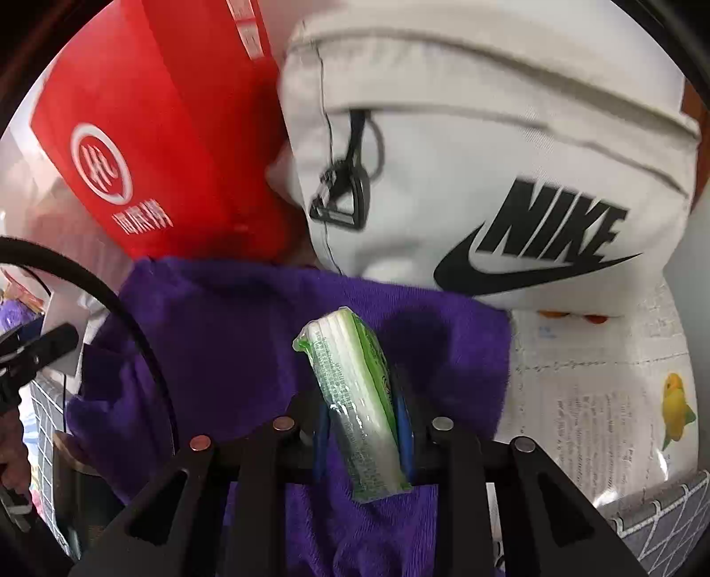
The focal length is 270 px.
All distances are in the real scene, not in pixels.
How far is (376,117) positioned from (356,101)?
0.047 feet

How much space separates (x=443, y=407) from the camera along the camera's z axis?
0.119m

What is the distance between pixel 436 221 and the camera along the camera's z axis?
0.125 m

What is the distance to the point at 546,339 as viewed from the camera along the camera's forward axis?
0.518 ft

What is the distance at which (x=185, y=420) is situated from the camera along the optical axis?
0.157 metres

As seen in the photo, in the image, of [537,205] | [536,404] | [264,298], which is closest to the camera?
[537,205]

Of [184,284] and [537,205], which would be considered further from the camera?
[184,284]

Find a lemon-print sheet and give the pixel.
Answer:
(598, 399)

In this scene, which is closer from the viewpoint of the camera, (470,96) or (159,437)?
(470,96)

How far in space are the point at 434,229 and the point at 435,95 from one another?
2.65 inches

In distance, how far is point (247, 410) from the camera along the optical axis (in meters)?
0.158

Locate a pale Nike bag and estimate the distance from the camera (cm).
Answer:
(488, 155), 10.2 cm

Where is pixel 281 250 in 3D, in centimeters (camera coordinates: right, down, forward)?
(-6.3, -4.0, 20.8)

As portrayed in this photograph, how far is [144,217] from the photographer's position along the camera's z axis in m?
0.164

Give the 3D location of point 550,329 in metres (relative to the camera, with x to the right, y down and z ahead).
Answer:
(0.136, 0.020, 0.161)

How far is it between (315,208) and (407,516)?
174 millimetres

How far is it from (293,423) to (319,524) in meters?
0.097

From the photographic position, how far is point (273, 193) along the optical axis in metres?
0.185

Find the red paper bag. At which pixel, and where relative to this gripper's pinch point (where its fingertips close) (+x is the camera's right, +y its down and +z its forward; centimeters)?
[155, 132], offset (-12.0, -13.4, -2.8)

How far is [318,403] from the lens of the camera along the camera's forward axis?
89 millimetres
